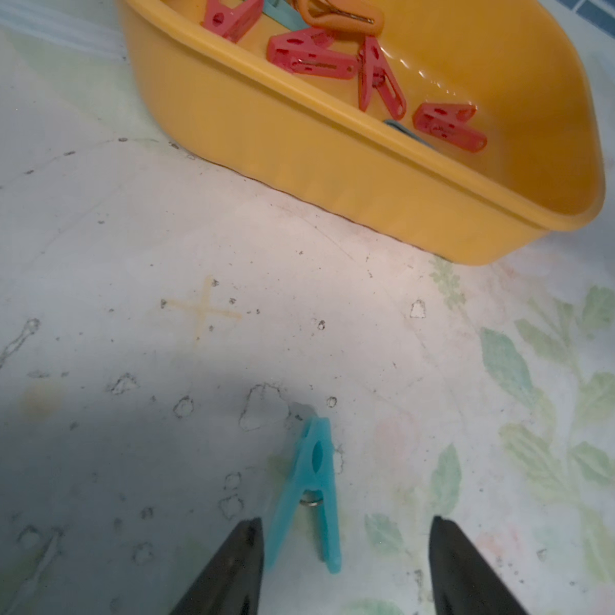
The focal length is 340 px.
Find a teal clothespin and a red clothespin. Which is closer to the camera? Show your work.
Teal clothespin: pixel (313, 477), depth ≈ 13.7 cm
Red clothespin: pixel (440, 120), depth ≈ 23.5 cm
Depths: 13.7 < 23.5
Closer: teal clothespin
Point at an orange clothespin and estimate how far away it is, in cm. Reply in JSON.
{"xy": [368, 20], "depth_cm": 22.1}
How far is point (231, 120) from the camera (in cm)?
14.1
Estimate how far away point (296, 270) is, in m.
0.172
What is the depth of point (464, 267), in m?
0.217
